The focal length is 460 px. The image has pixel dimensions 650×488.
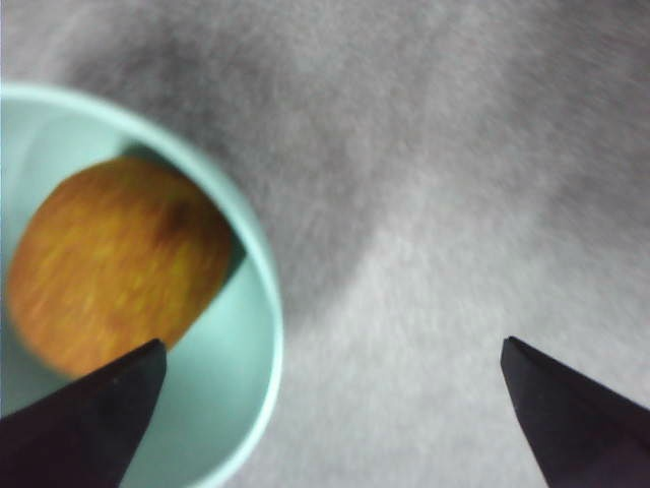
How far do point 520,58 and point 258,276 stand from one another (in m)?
0.114

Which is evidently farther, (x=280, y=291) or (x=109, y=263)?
(x=280, y=291)

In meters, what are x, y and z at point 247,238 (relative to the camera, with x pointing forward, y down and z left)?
(0.115, -0.001, 0.022)

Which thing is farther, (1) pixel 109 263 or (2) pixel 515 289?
(2) pixel 515 289

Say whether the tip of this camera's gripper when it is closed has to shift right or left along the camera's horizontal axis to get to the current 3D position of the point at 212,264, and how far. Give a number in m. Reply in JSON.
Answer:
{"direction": "left", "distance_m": 0.038}

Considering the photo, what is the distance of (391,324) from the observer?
0.574 ft

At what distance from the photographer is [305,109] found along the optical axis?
0.154 meters

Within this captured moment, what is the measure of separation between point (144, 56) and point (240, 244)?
2.75 inches

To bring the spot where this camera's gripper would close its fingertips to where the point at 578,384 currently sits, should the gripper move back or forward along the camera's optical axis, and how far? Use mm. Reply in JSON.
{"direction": "back", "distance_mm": 30}

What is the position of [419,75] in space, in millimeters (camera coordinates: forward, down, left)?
(149, -54, -28)

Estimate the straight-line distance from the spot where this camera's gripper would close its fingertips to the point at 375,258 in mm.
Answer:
53

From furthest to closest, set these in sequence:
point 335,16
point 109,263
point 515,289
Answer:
point 515,289, point 335,16, point 109,263

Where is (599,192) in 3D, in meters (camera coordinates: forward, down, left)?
(0.156, -0.017, -0.091)

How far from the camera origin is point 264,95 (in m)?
0.154

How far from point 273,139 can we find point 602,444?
125 mm

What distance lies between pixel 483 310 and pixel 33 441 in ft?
0.468

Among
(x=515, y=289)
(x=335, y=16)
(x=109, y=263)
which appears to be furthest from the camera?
(x=515, y=289)

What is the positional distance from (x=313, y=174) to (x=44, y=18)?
102mm

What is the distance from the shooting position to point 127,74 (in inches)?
6.08

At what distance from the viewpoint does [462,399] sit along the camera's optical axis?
183 millimetres

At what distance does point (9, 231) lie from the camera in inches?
6.61

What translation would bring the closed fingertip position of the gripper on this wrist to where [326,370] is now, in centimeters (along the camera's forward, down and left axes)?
(5.9, 2.1, 0.4)

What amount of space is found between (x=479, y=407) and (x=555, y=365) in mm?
90

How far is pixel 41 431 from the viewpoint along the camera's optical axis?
0.079 metres

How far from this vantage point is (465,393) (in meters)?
0.182

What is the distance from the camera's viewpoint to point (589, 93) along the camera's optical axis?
0.148m

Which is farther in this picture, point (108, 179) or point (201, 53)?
point (201, 53)
